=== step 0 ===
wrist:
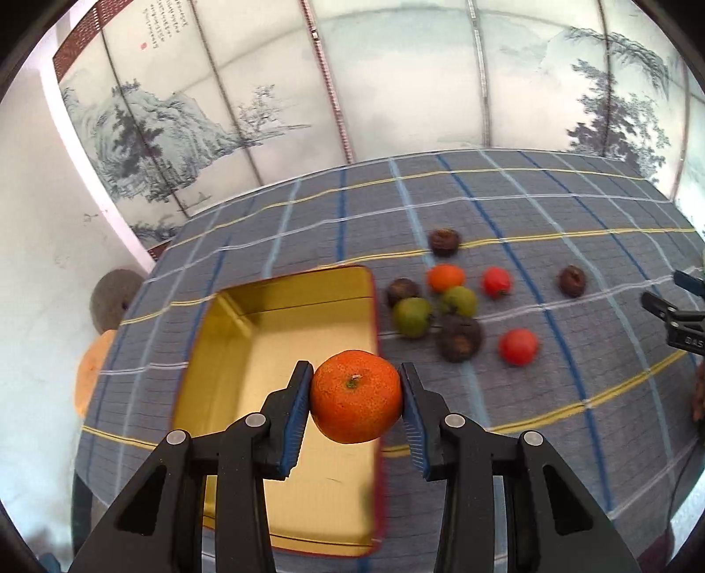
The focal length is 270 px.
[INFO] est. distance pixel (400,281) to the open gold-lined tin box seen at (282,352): 14 centimeters.
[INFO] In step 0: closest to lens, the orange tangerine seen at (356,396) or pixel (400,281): The orange tangerine seen at (356,396).
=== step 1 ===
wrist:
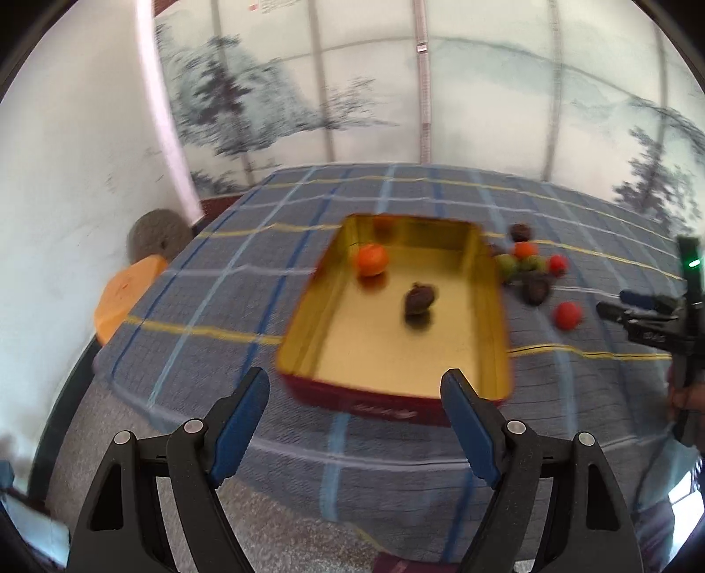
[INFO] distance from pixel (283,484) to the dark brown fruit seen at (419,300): 21 centimeters.
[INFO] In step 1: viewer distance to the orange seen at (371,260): 30 centimeters.
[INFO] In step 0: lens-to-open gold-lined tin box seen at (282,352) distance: 27 centimeters.
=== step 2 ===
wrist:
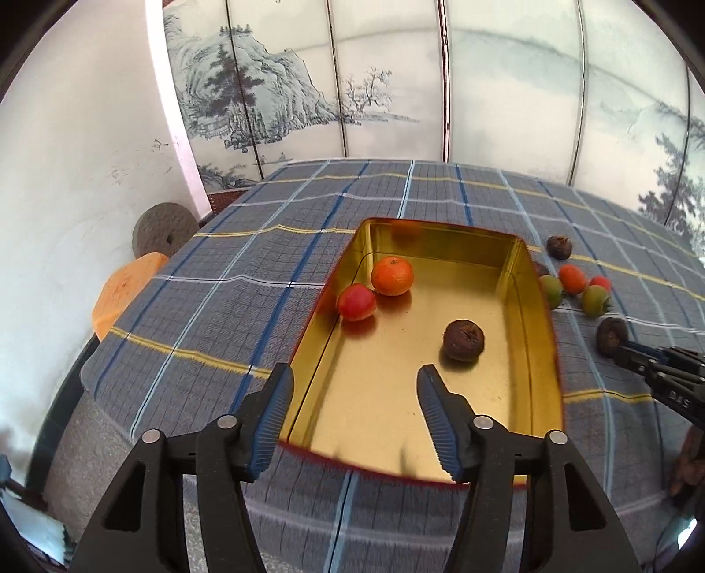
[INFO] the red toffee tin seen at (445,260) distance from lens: 29 centimeters.
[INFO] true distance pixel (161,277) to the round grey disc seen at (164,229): 126 centimeters.
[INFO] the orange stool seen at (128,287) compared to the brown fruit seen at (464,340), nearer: The brown fruit.
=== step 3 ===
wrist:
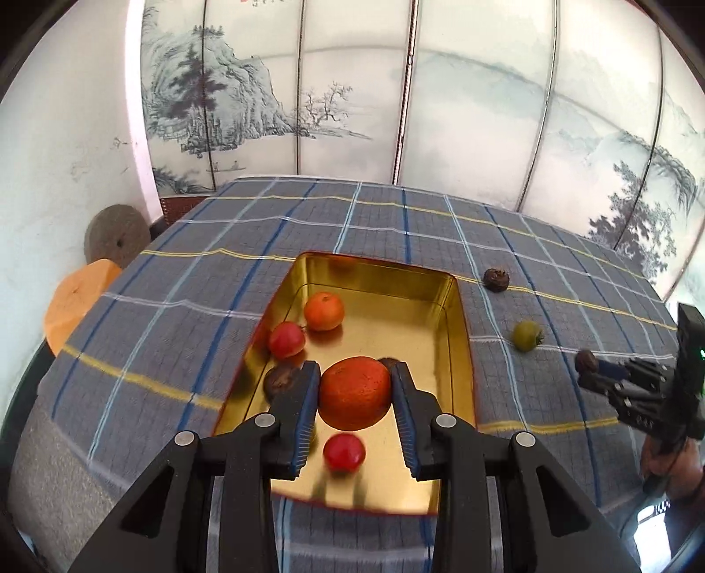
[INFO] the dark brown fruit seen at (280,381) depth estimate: 20 centimeters.
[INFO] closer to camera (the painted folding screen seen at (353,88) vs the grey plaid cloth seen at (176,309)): The grey plaid cloth.
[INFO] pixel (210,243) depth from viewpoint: 39 centimeters.
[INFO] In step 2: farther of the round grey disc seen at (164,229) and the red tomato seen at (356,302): The round grey disc.
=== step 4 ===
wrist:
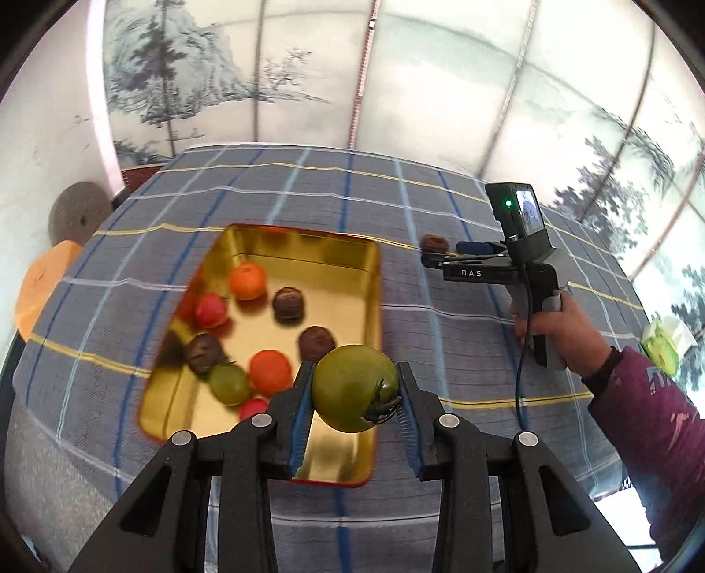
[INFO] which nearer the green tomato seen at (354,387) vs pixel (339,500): The green tomato seen at (354,387).
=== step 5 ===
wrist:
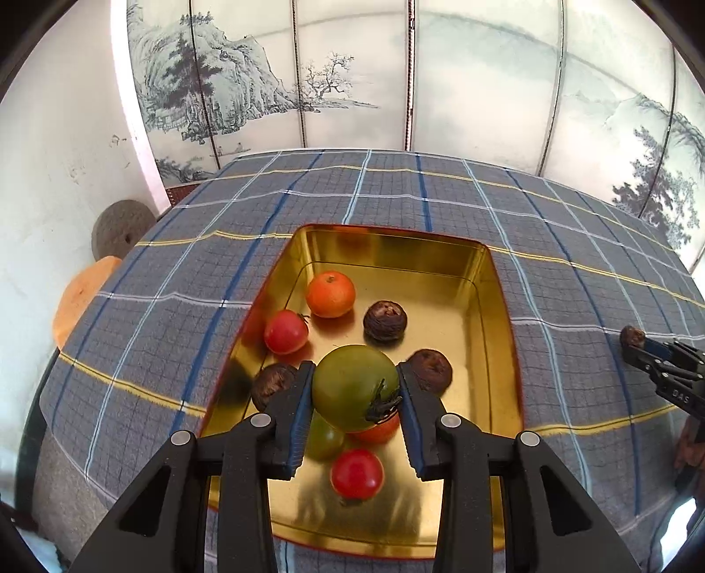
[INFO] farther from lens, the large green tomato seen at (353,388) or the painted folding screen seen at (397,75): The painted folding screen.
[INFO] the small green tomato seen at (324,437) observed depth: 14 centimeters.
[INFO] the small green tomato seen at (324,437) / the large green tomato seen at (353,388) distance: 7 centimeters.
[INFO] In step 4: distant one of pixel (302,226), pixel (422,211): Pixel (422,211).
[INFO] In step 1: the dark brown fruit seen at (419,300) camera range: 26 centimeters.
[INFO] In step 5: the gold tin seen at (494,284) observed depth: 20 centimeters.
